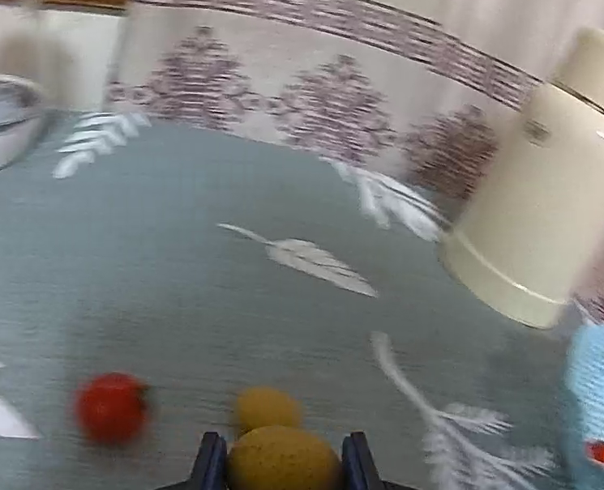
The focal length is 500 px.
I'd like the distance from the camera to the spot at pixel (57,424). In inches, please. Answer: around 6.8 in
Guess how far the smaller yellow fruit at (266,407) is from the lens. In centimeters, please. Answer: around 19.6 cm
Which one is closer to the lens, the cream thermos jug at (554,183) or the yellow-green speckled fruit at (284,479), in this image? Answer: the yellow-green speckled fruit
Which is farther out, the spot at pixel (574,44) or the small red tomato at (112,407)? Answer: the spot at pixel (574,44)
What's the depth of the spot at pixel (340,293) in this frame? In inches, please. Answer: around 12.3 in
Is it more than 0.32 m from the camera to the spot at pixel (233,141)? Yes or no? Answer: yes
